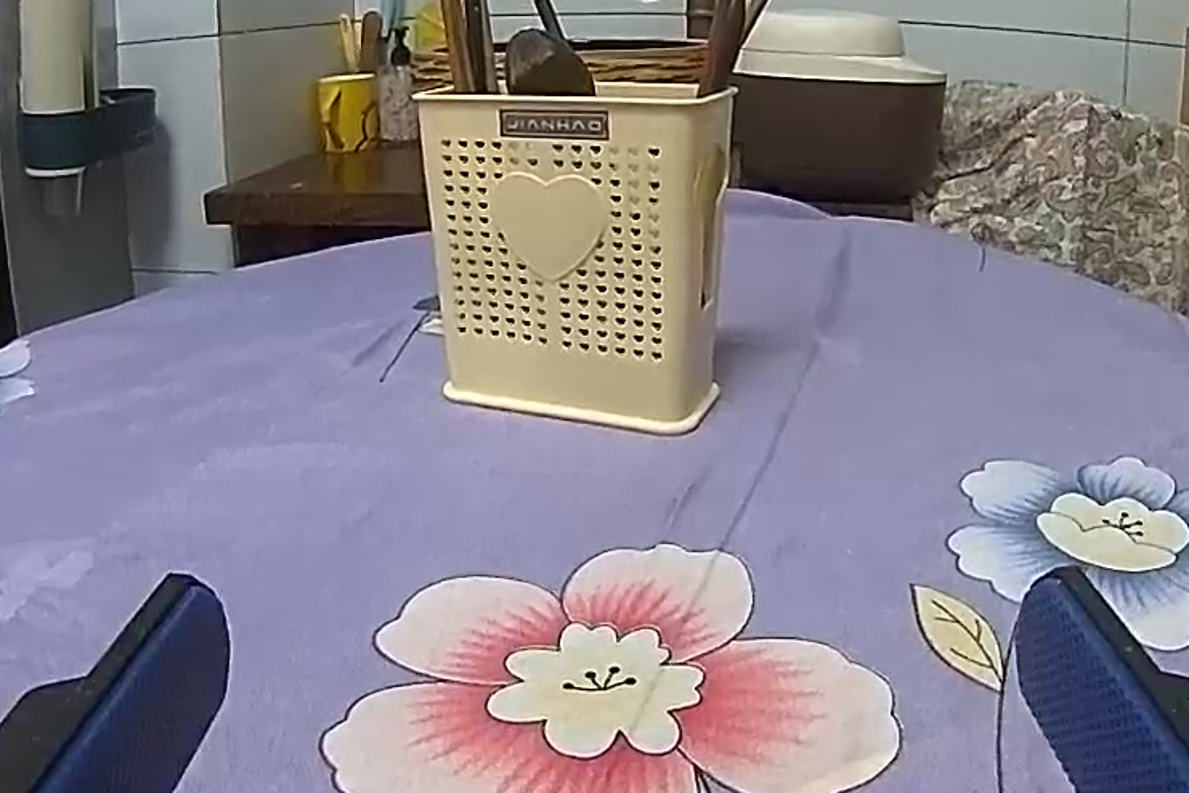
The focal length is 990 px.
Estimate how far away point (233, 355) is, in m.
0.55
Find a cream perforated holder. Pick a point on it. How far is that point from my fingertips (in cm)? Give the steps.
Where the fingertips would meet: at (630, 568), depth: about 12.9 cm
Cream perforated holder: at (572, 212), depth: about 43.9 cm
Forward = object depth - fingertip depth = 43.9 - 12.9 = 31.0 cm
Right of the fingertips: about -2.4 cm
Down from the fingertips: about -7.4 cm
Straight-line distance = sqrt(forward^2 + right^2 + down^2) = sqrt(31.0^2 + (-2.4)^2 + (-7.4)^2) = 32.0 cm
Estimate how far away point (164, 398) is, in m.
0.48
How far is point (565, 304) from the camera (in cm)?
45.8
